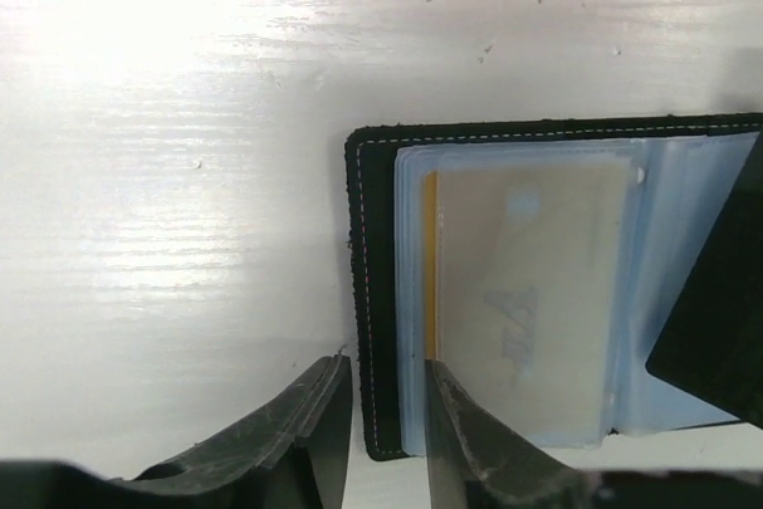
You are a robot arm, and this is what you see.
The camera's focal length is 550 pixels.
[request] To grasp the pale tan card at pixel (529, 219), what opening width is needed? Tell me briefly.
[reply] About 5.1 cm.
